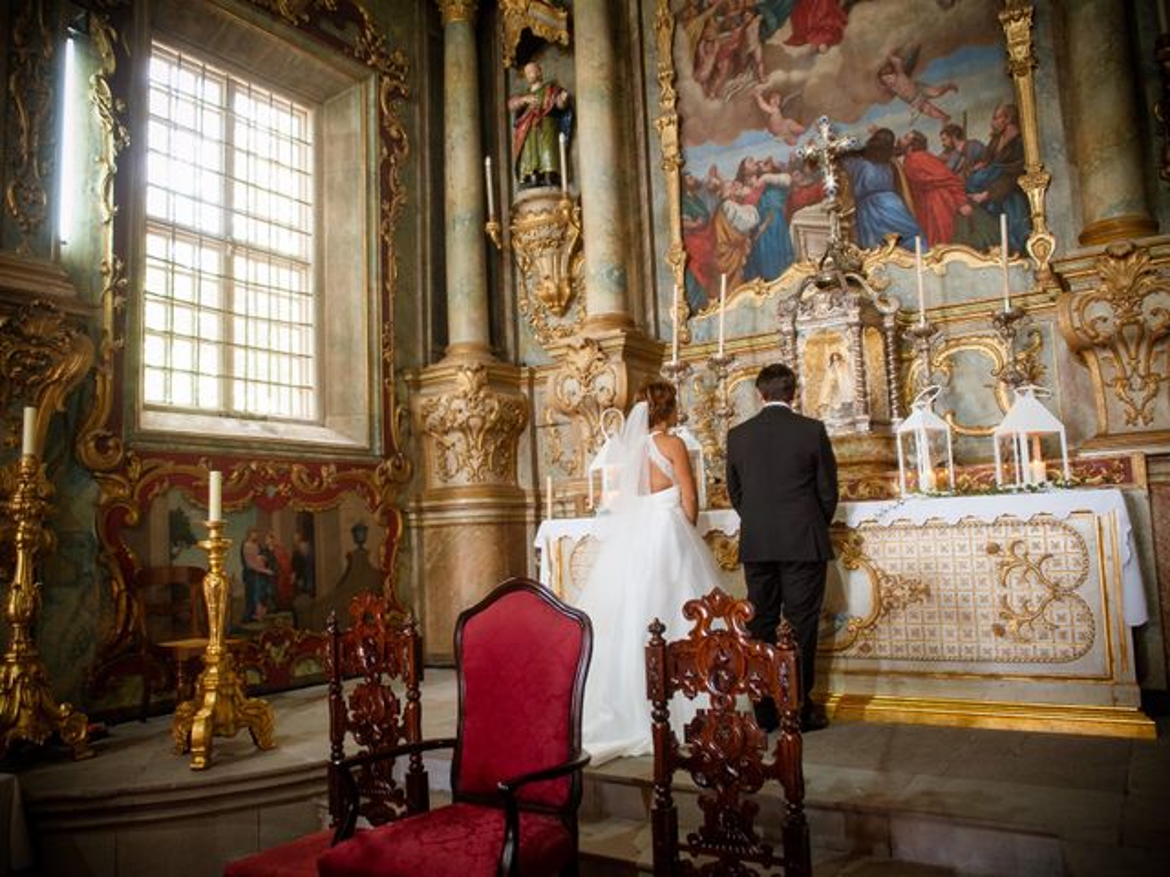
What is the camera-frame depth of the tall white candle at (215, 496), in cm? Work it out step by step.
Edges: (215, 470), (214, 522)
True span across the line of sight ≈ 26.2 cm
Span in pixels = √((215 − 214)² + (522 − 470)²) = 52 px
Focal length ≈ 900 px
Depth = focal length × true span / span in pixels = 900 × 26.2 / 52 = 453.5 cm
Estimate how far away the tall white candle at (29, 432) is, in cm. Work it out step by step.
Edges: (29, 405), (28, 458)
True span across the line of sight ≈ 26.5 cm
Span in pixels = √((29 − 28)² + (458 − 405)²) = 53 px
Depth = focal length × true span / span in pixels = 900 × 26.5 / 53 = 450.0 cm
